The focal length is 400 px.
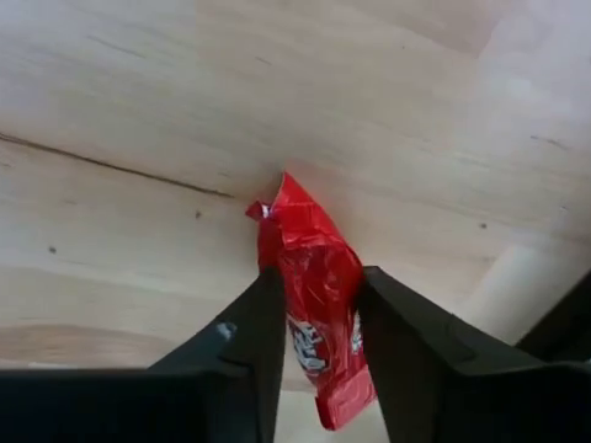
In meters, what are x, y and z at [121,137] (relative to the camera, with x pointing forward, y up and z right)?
(0.097, 0.021, -0.043)

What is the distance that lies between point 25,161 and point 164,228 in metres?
0.038

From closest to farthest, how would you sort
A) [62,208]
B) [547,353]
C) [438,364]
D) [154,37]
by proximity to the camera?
[438,364]
[154,37]
[62,208]
[547,353]

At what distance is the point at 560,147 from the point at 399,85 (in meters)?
0.050

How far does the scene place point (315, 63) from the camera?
9.0cm

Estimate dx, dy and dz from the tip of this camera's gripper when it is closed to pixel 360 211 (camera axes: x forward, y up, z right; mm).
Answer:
(7, 21, 9)

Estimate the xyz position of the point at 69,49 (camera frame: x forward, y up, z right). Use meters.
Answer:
(0.084, 0.037, -0.048)

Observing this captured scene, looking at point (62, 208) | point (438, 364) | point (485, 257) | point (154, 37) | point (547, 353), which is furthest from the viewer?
point (547, 353)

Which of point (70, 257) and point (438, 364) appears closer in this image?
point (438, 364)

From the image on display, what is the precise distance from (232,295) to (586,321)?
0.125 m

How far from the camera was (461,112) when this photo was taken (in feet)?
0.327

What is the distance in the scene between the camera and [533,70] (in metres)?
0.095

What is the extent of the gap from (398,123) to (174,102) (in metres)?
0.055

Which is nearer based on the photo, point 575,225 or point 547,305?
point 575,225

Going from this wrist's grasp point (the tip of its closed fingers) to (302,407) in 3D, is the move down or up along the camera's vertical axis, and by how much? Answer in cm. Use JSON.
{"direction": "down", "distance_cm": 6.5}

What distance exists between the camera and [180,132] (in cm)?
9.7

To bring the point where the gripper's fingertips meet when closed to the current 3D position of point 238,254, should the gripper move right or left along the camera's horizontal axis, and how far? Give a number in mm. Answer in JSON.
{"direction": "left", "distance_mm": 27}

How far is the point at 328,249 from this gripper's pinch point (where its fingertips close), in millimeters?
17

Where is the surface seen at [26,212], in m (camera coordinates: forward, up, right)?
(0.108, 0.003, -0.073)

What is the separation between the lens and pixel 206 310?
137 mm

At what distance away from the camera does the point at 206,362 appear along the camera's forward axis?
58mm

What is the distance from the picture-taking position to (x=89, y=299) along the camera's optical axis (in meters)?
0.130

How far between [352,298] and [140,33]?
0.259ft

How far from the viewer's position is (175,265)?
0.123m

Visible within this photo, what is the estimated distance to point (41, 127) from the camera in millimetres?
94

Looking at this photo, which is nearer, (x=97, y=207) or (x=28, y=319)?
(x=97, y=207)

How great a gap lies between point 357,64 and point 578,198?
0.081 meters
